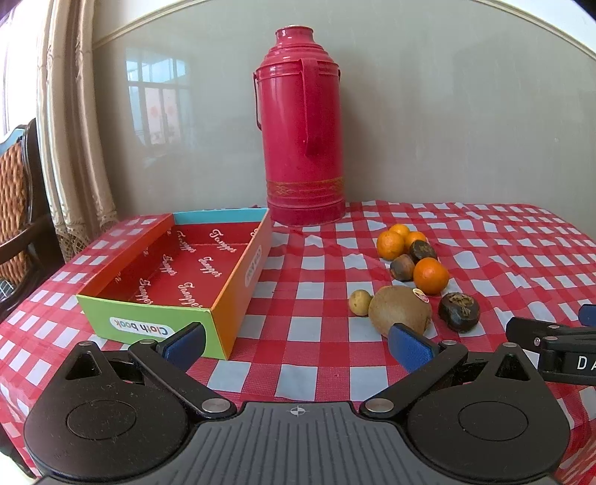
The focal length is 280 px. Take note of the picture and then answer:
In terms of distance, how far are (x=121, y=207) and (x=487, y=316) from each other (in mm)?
844

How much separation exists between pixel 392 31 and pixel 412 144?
0.854 ft

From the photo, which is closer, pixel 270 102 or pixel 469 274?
pixel 469 274

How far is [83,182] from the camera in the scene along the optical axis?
542 mm

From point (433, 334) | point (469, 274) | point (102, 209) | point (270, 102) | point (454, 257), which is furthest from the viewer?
point (102, 209)

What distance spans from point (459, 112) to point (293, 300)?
1.770 ft

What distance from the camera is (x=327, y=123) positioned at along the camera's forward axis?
41.0cm

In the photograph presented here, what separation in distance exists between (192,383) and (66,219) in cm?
72.4

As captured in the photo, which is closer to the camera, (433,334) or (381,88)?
(433,334)

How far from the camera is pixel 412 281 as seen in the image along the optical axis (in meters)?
0.305

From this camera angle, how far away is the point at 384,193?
0.581 m

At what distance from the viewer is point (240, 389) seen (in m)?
0.195

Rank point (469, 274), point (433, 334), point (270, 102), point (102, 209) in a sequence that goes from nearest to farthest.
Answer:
point (433, 334)
point (469, 274)
point (270, 102)
point (102, 209)

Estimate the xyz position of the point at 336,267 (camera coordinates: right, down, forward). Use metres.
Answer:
(0.049, 0.011, 0.350)

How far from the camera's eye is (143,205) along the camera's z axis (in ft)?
2.151

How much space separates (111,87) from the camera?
0.510 meters

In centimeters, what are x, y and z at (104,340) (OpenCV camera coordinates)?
(-20.6, 8.7, 23.7)

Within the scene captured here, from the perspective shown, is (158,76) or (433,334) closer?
(433,334)

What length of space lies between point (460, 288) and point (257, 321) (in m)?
0.227

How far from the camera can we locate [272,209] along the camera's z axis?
1.631 ft

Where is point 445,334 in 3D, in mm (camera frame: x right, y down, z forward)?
(136, 70, 224)

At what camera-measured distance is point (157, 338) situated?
0.219 metres

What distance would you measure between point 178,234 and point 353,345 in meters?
0.333
